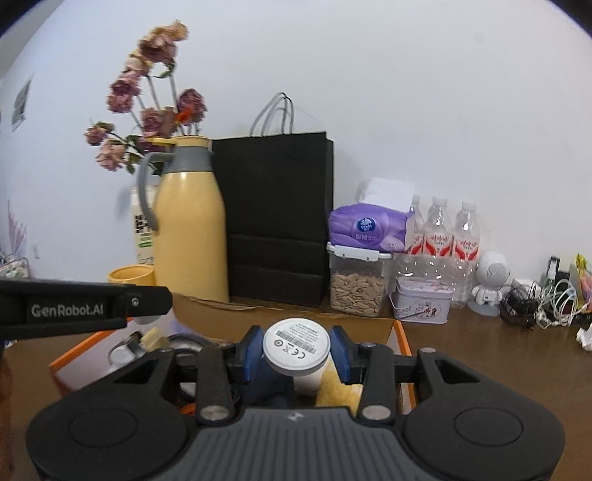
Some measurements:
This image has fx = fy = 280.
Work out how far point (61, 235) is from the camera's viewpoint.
about 90.4 centimeters
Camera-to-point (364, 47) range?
about 45.8 centimeters
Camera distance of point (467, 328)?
about 43.1 centimeters
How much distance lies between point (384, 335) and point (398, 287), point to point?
about 17.7 centimeters
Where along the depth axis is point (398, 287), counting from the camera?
about 47.7 centimeters
